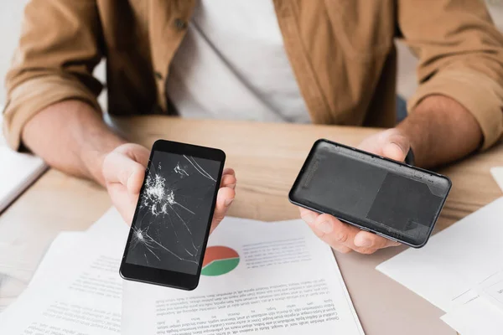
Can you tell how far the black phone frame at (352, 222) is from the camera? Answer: Roughly 674 millimeters from the viewpoint.
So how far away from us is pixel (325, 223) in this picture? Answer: 669 millimeters.
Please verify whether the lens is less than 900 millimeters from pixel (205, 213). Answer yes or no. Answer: yes
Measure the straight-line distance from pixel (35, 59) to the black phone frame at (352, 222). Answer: The distance is about 513 millimeters.
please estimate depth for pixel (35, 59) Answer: Roughly 933 millimeters.
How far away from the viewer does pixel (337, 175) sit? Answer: About 711 millimeters from the camera.
